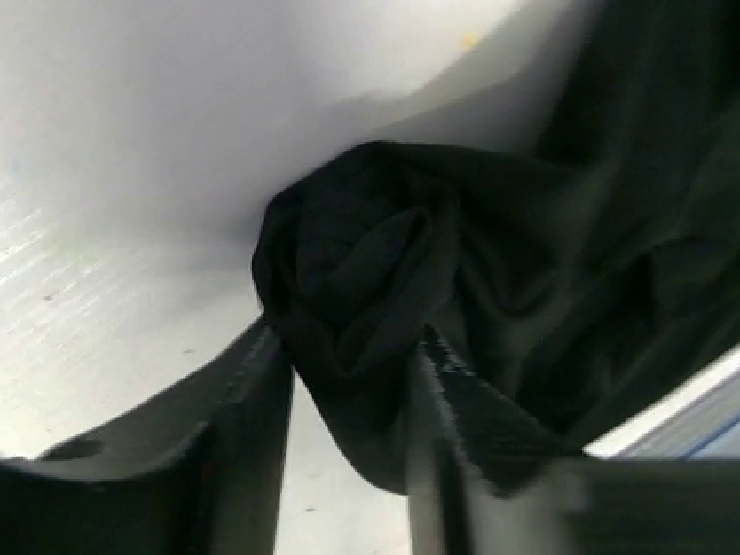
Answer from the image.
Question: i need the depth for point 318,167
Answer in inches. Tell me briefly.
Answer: Estimated at 5.9 inches.

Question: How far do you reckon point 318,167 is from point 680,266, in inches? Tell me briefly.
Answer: approx 5.4 inches

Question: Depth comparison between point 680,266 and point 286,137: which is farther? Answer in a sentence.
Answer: Point 680,266 sits farther back.

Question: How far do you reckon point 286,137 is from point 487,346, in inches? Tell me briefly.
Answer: Approximately 3.1 inches.

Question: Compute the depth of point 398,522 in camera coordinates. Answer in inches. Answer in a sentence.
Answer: That's 12.3 inches.

